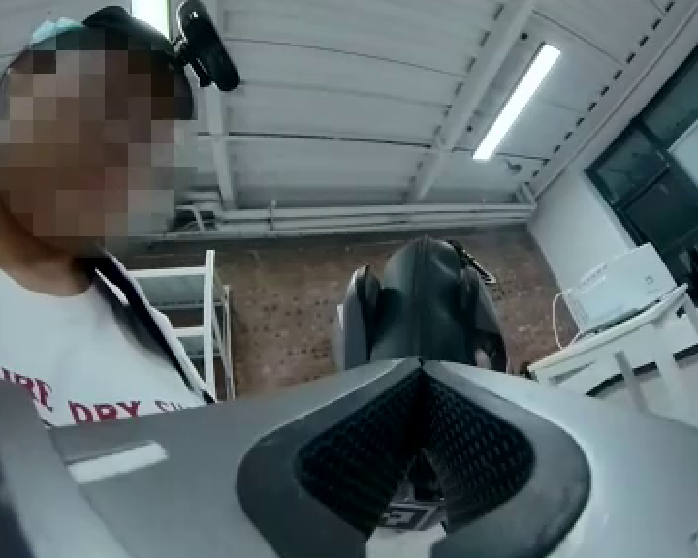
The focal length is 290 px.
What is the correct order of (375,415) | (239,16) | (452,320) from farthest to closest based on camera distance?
(239,16) > (452,320) > (375,415)

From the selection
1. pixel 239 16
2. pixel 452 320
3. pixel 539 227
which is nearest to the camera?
pixel 452 320

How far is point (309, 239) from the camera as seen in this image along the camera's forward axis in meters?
3.142

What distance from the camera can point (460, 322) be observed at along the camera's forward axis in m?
0.156

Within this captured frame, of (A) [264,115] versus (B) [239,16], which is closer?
(B) [239,16]

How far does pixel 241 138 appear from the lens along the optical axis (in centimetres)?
222.5

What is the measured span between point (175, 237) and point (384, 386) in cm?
322.0

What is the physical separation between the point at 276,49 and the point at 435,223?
2.460 metres

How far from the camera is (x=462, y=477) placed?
0.291ft

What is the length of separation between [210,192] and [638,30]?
4566mm

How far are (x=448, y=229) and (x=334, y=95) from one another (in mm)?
2232

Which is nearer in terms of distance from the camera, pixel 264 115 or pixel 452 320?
pixel 452 320

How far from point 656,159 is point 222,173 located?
4.715m

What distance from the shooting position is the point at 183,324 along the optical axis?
238.7cm

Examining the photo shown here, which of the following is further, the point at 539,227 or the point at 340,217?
the point at 539,227

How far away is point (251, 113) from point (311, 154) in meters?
0.655

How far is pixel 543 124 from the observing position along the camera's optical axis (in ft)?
8.189

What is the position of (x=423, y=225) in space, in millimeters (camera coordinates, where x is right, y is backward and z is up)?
(852, -3274, 604)

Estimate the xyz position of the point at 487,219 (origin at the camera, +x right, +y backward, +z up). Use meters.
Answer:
(1.793, -3.472, 0.734)

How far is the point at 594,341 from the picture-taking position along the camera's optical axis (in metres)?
0.915

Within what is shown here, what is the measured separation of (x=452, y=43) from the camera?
166.9 cm

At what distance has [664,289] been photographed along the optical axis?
84.6 cm

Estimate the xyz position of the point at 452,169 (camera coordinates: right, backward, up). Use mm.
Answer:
(1155, -3014, 1232)
